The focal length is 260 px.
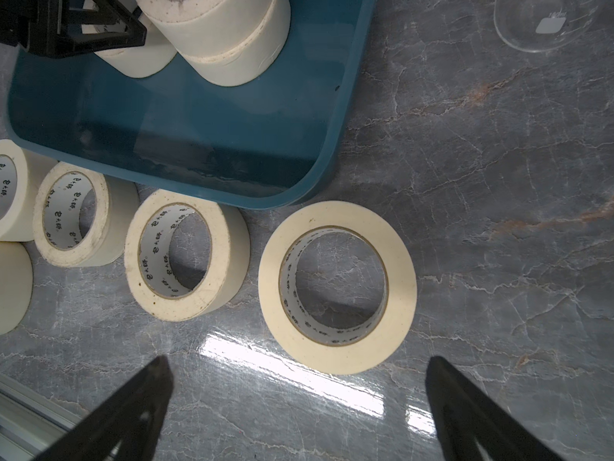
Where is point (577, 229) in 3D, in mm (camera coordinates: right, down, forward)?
(184, -1, 186)

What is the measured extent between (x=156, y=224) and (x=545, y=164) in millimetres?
323

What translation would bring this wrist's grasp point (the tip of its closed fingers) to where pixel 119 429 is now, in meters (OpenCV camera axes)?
(-0.049, 0.003, -0.025)

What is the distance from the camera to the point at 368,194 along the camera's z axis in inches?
8.76

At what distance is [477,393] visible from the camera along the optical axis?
0.265 feet

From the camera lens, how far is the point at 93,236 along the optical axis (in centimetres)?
25.4

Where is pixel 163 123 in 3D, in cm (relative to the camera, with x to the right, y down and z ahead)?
(-16.2, -11.3, 28.2)

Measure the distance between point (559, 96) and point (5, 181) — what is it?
2.014 feet

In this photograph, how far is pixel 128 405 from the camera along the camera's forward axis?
0.074 m

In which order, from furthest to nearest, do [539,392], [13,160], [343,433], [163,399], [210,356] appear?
[13,160], [210,356], [343,433], [539,392], [163,399]

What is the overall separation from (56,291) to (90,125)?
7.83 inches

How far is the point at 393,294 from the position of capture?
179mm

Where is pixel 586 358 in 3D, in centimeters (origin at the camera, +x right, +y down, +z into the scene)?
(18.2, 7.8, 18.0)

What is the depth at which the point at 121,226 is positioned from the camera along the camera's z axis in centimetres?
26.9

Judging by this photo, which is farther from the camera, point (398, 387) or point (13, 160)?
point (13, 160)

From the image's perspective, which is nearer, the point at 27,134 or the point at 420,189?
the point at 420,189

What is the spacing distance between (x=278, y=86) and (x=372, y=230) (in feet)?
0.535

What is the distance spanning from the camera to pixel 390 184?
0.717ft

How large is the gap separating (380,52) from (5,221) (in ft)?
1.477

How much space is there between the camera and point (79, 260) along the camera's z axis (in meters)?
0.257

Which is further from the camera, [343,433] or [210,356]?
[210,356]

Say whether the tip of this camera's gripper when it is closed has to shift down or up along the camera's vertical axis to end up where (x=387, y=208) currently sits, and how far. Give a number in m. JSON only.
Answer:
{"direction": "up", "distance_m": 0.066}

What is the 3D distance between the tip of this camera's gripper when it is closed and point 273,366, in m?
0.153

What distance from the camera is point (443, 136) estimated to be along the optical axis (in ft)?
0.692

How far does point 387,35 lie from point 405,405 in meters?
0.285

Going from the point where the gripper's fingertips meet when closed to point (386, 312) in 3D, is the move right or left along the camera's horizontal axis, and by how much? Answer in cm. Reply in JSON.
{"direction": "right", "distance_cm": 5.7}

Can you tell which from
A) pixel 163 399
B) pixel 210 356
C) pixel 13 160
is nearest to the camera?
pixel 163 399
